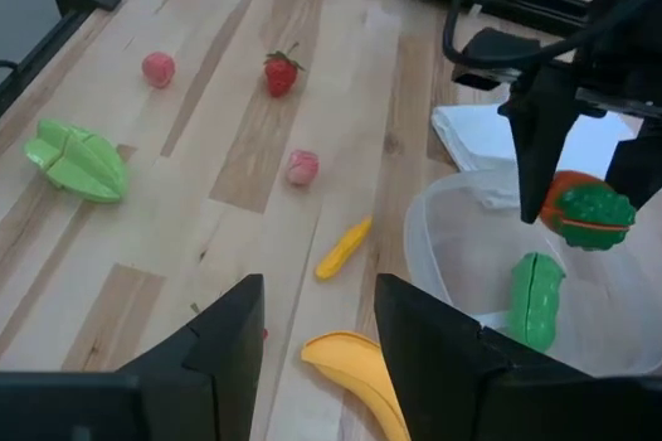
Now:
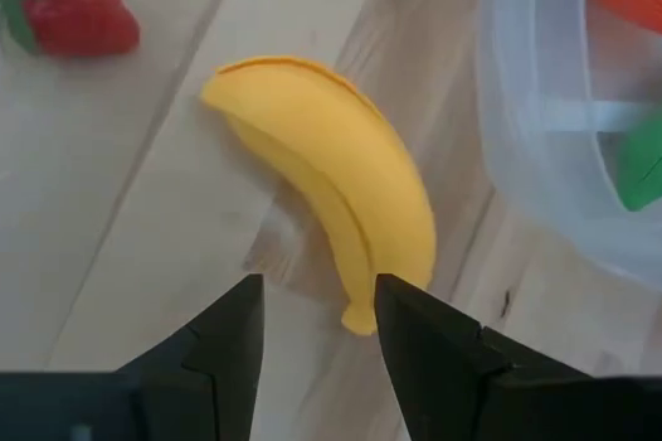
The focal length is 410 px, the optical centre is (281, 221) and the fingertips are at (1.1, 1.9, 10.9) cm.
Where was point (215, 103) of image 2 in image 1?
[308, 360]
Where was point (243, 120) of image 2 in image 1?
[324, 365]
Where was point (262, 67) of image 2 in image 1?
[329, 338]
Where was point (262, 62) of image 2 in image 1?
[328, 335]
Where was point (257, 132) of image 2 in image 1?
[333, 370]
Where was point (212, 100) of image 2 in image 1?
[306, 359]
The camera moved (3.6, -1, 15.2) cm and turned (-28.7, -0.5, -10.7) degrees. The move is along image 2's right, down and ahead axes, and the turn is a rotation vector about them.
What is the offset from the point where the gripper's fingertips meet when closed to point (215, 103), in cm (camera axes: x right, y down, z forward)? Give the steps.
Same point in image 1: (308, 360)
Lens distortion: small
With the camera's turn undone = (308, 360) rotated by (28.7, 0.5, 10.7) degrees = (304, 153)
Disparity in x = 304 - 215 = 89 px
Pixels from centre = 304 - 281 = 23 px
Depth = (focal length × move right - pixels from centre × move ahead) / disparity = (410 × 3.6 - 23 × 15.2) / 89 = (1476 - 349.6) / 89 = 1126.4 / 89 = 12.7 cm
Right of the camera = (x - centre x) × depth / focal length = (215 - 281) × 12.7 / 410 = -2.0 cm
Down from the camera = (y - centre y) × depth / focal length = (103 - 221) × 12.7 / 410 = -3.7 cm
From the fingertips = (right, down, depth) - fingertips = (-2.0, -3.7, 12.7) - (1.1, 1.9, 10.9) = (-3.1, -5.6, 1.8) cm
Would the fingertips close on that exact spot? no
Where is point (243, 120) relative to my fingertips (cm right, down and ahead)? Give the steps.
Same point in image 1: (324, 365)
Lens distortion: small
With the camera's turn undone = (324, 365) rotated by (28.7, 0.5, 10.7) degrees = (318, 160)
Disparity in x = 318 - 243 = 75 px
Pixels from centre = 318 - 281 = 37 px
Depth = (focal length × move right - pixels from centre × move ahead) / disparity = (410 × 3.6 - 37 × 15.2) / 75 = (1476 - 562.4) / 75 = 913.6 / 75 = 12.2 cm
Right of the camera = (x - centre x) × depth / focal length = (243 - 281) × 12.2 / 410 = -1.1 cm
Down from the camera = (y - centre y) × depth / focal length = (120 - 221) × 12.2 / 410 = -3.0 cm
From the fingertips = (right, down, depth) - fingertips = (-1.1, -3.0, 12.2) - (1.1, 1.9, 10.9) = (-2.2, -4.9, 1.3) cm
Would the fingertips close on that exact spot? no
